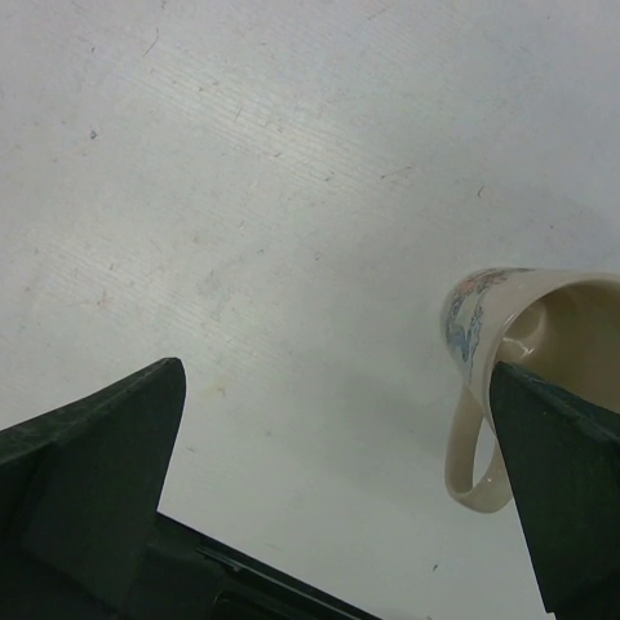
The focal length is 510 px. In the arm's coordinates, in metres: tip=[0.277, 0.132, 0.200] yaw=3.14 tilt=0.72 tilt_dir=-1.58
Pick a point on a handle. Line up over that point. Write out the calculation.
Handle: at (486, 496)
Going straight down, the gripper lands at: (338, 292)
Error right in the image ≈ 0.072 m
Error up in the image ≈ -0.085 m
Image right, in the arm's axes = (cos(yaw), sin(yaw)) = (cos(3.14), sin(3.14)) = (-1.000, 0.002)
Image up, in the arm's axes = (-sin(yaw), cos(yaw)) = (-0.002, -1.000)
Move = error right · image right + error up · image up = 0.072 · (-1.000, 0.002) + (-0.085) · (-0.002, -1.000) = (-0.072, 0.085) m
Goal = tip + move = (0.277, 0.132) + (-0.072, 0.085) = (0.205, 0.217) m
Distance to move = √((-0.072)² + 0.085²) = 0.111 m
Lined up to begin with (within 0.02 m)? 0.111 ≥ 0.02, so no
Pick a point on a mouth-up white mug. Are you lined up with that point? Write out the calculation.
Mouth-up white mug: at (598, 335)
Going straight down, the gripper lands at: (338, 292)
Error right in the image ≈ 0.144 m
Error up in the image ≈ -0.014 m
Image right, in the arm's axes = (cos(yaw), sin(yaw)) = (cos(3.14), sin(3.14)) = (-1.000, 0.002)
Image up, in the arm's axes = (-sin(yaw), cos(yaw)) = (-0.002, -1.000)
Move = error right · image right + error up · image up = 0.144 · (-1.000, 0.002) + (-0.014) · (-0.002, -1.000) = (-0.144, 0.014) m
Goal = tip + move = (0.277, 0.132) + (-0.144, 0.014) = (0.133, 0.146) m
Distance to move = √((-0.144)² + 0.014²) = 0.145 m
Lined up (within 0.02 m)? 0.145 ≥ 0.02, so no
